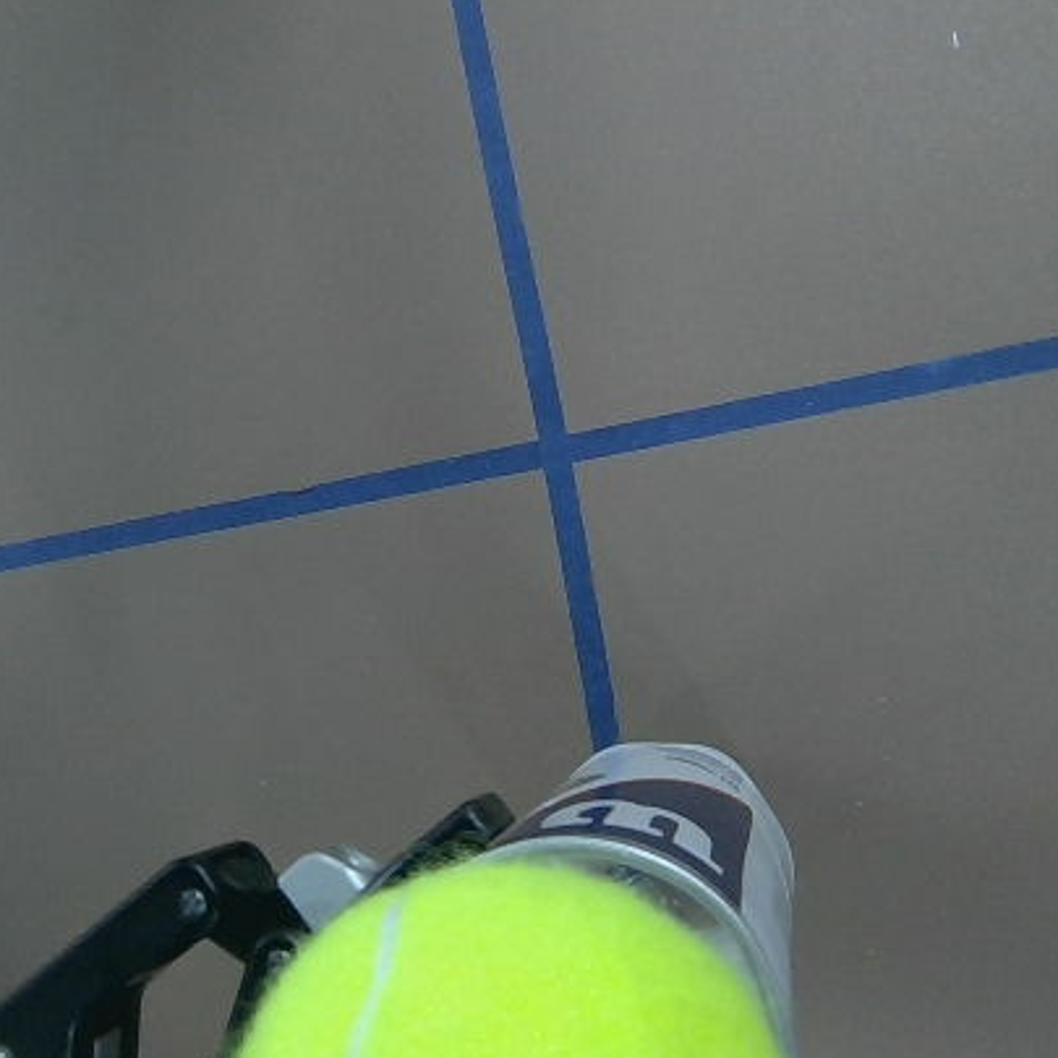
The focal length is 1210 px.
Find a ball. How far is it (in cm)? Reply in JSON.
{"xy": [492, 999], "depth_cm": 12.6}
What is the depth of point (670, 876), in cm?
22.7
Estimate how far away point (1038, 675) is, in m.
0.38
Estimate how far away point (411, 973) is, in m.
0.13
